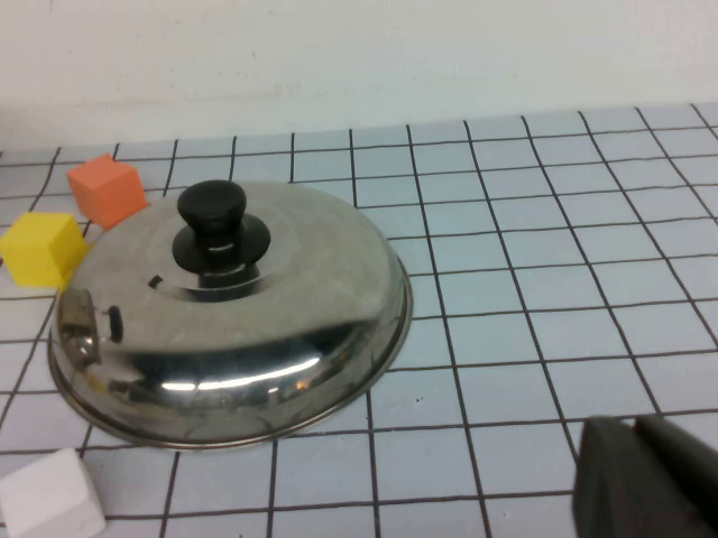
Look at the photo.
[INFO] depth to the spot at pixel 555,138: 56.6 centimetres.
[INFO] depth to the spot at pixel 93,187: 46.4 centimetres.
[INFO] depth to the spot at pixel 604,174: 52.6 centimetres.
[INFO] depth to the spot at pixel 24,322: 41.5 centimetres.
